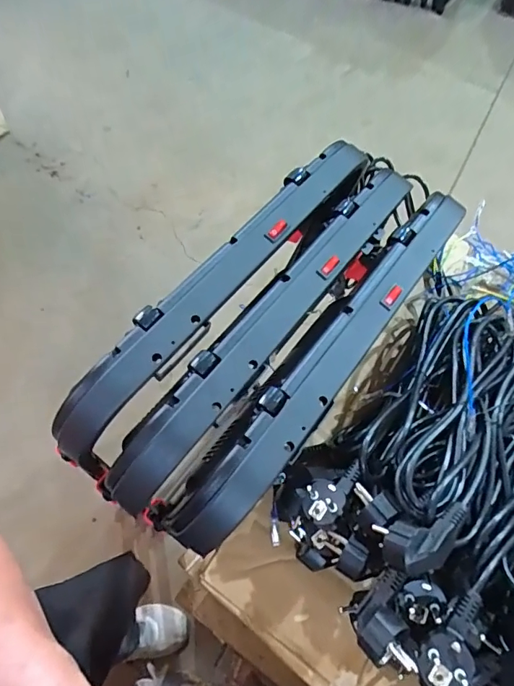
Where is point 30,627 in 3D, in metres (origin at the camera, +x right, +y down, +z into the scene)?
(-0.173, 0.218, 0.358)

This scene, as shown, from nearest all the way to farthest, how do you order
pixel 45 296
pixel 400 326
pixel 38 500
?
pixel 400 326
pixel 38 500
pixel 45 296

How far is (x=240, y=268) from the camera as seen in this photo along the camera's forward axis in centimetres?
45.5

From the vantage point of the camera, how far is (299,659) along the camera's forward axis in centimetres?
42.0

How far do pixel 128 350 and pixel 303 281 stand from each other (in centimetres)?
17.6

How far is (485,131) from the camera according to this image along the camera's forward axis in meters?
2.013

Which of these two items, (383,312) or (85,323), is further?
(85,323)

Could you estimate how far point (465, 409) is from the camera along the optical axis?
40.9 cm

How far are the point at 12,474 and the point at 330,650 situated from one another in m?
1.263

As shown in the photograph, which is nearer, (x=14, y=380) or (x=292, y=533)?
(x=292, y=533)

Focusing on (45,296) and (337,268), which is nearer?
(337,268)

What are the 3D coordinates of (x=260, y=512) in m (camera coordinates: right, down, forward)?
(0.004, 0.170, 0.471)

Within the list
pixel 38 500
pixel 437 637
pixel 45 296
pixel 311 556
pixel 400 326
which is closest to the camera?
pixel 437 637

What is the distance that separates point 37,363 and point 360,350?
1.300 meters

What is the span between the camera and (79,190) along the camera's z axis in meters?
1.838

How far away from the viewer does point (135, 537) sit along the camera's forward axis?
1303 mm

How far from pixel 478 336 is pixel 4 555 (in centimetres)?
47.9

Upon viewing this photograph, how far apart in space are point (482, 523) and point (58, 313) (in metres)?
1.406

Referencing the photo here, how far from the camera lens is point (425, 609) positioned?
0.362m

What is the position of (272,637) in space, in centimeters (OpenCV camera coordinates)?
(1.4, 26.7, 42.5)

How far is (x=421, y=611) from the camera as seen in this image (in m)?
0.364

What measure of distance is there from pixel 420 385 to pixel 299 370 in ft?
0.428

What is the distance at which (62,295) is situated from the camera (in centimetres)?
151.1
